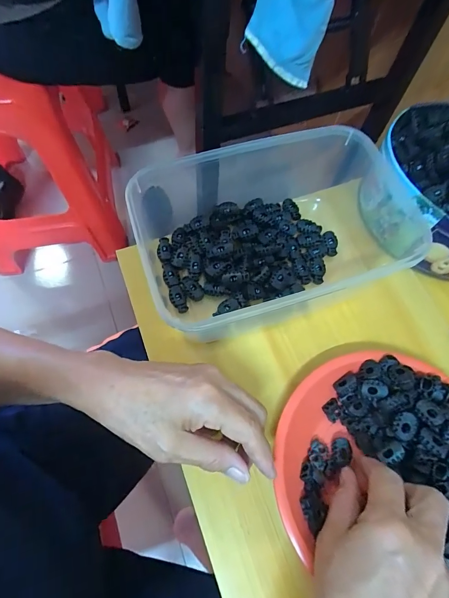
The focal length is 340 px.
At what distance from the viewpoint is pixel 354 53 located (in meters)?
0.521

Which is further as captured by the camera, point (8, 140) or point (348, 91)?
point (8, 140)

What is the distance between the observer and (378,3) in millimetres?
470

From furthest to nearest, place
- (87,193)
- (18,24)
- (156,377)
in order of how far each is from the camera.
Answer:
(87,193), (18,24), (156,377)

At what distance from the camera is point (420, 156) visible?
36.0 centimetres

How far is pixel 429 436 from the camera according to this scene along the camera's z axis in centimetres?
27.6

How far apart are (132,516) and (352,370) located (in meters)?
0.682

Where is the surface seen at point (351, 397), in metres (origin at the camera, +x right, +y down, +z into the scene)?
(0.113, 0.087, 0.302)

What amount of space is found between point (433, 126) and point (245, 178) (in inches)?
8.30

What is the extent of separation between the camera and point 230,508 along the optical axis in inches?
11.80

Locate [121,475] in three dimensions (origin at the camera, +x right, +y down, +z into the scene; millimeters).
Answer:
(-111, 190, 367)

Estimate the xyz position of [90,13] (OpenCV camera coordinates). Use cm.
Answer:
(-17.0, -36.3, 43.2)

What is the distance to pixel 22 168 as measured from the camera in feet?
3.397

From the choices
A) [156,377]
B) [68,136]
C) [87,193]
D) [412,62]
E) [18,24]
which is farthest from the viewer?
[87,193]

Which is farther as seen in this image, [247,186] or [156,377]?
[247,186]

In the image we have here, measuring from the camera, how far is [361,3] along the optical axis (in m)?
0.465

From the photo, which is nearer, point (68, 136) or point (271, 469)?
point (271, 469)

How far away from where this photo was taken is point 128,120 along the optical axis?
115.8 centimetres

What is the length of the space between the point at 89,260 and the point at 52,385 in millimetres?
776

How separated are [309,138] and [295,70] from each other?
0.467 feet

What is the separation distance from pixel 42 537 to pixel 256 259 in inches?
13.19

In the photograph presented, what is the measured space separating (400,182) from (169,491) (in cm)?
69.2

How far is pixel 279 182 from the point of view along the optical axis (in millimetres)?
373
